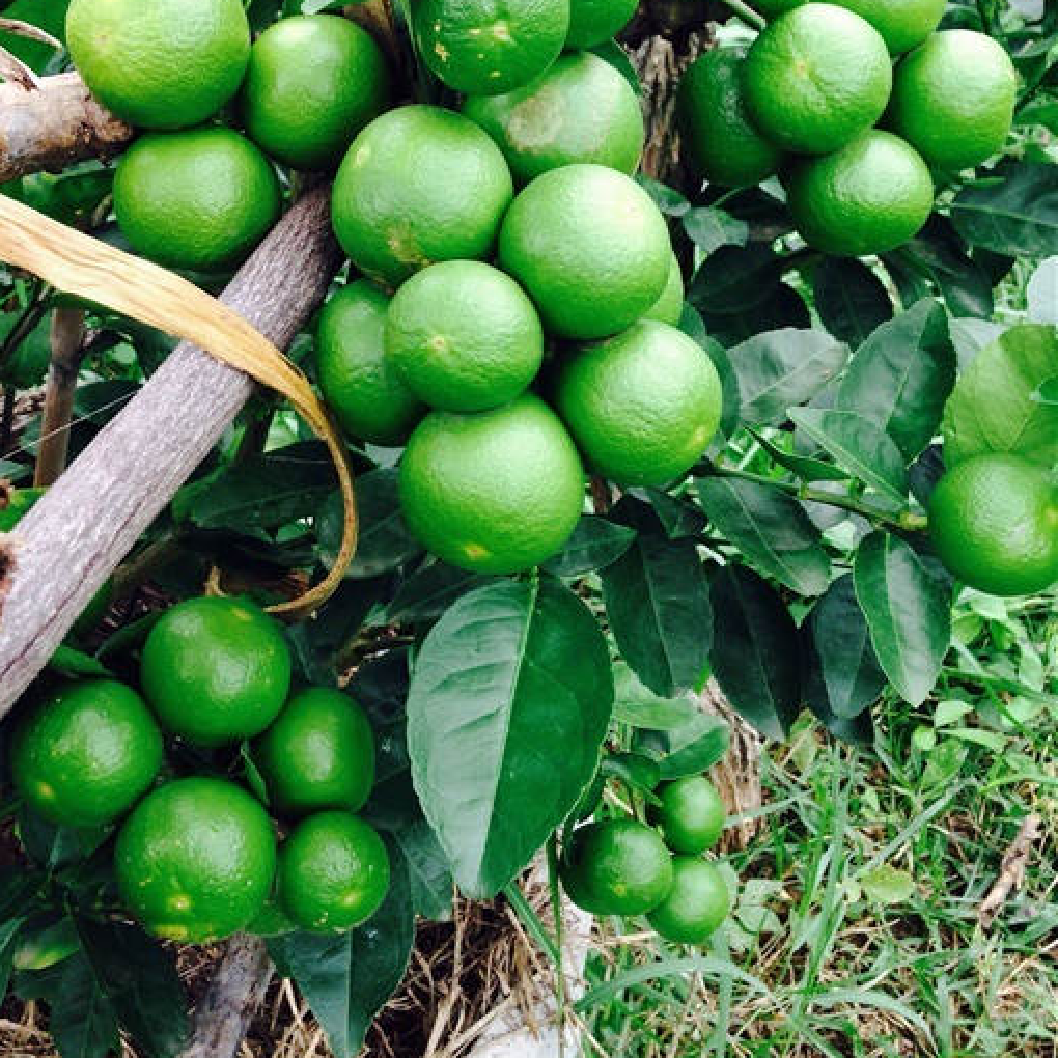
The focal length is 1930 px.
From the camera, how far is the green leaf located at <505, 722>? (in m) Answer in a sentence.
I'd say 0.491 metres.
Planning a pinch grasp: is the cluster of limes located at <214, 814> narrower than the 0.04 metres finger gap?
no
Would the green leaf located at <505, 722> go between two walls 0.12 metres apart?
yes
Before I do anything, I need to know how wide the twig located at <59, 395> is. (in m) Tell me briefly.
Probably around 0.009 metres.
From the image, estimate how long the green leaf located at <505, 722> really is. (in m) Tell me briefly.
Looks like 0.081 metres.
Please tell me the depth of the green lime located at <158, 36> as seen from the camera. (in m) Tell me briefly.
About 0.473 metres.
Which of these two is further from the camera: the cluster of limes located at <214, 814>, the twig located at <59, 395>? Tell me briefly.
the twig
